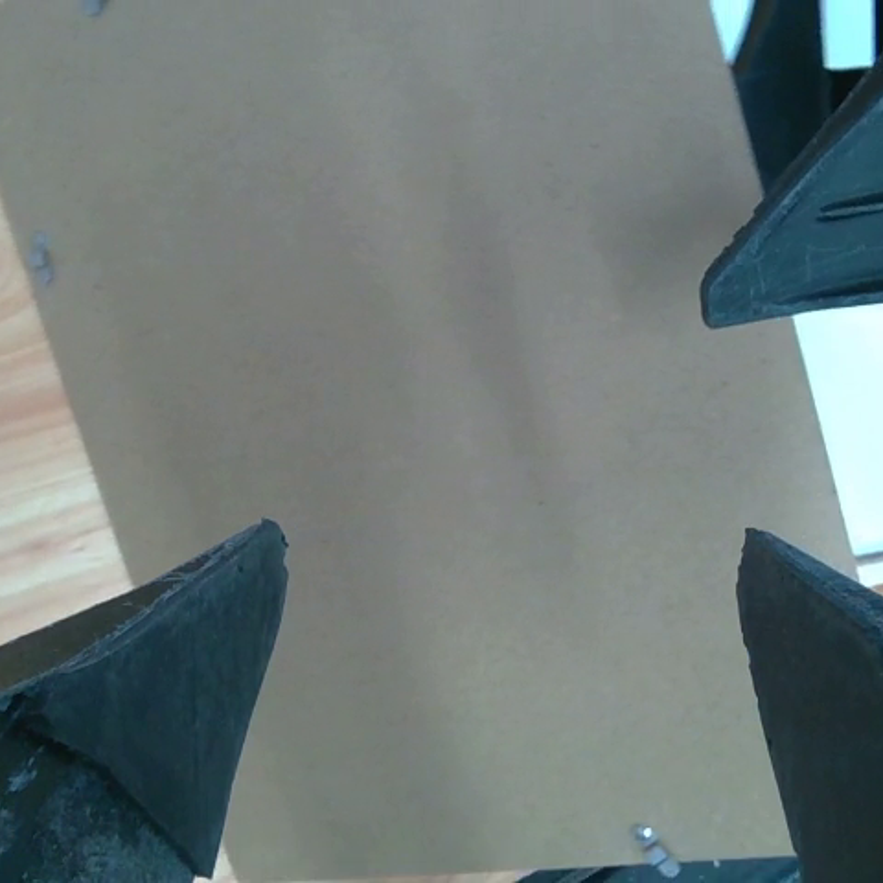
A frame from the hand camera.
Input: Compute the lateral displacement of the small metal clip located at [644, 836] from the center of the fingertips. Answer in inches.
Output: Roughly 2.0 inches right for the small metal clip located at [644, 836].
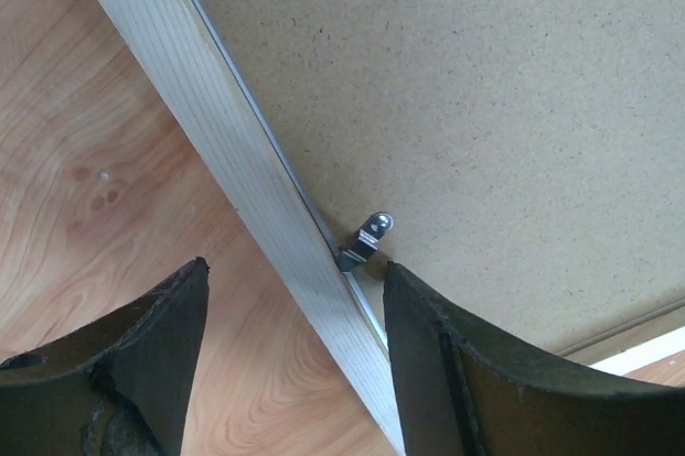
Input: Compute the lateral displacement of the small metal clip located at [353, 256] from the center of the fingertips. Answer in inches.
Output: Roughly 0.7 inches right for the small metal clip located at [353, 256].
